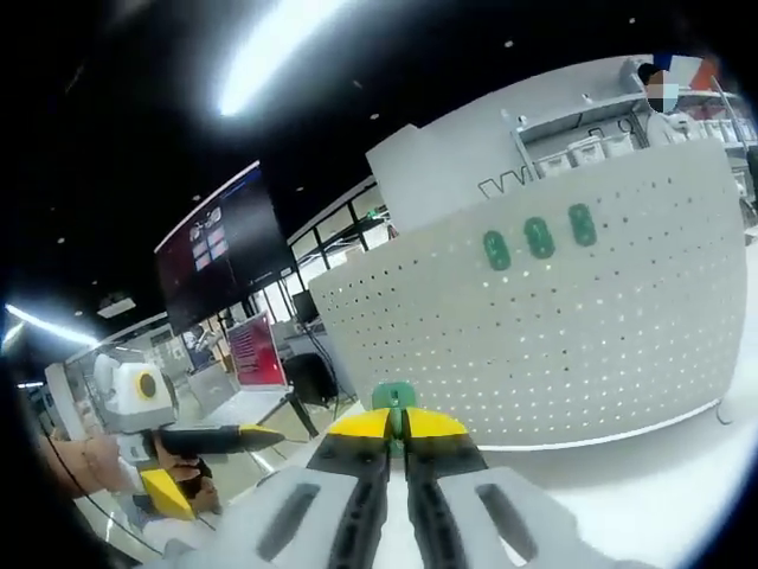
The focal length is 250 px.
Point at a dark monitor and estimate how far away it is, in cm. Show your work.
Position in the image: (303, 302)
Opposite edges: (300, 293), (310, 321)
Apparent size = √((310 − 300)² + (321 − 293)²) = 30 px
Physical size ≈ 37.2 cm
Distance = focal length × physical size / apparent size = 250 × 37.2 / 30 = 310.0 cm
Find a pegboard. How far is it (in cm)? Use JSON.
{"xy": [606, 338], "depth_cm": 20.5}
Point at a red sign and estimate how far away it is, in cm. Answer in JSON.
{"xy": [251, 340], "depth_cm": 72.9}
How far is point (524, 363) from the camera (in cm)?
27.5
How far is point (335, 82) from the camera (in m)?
1.572
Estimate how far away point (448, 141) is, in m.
2.446
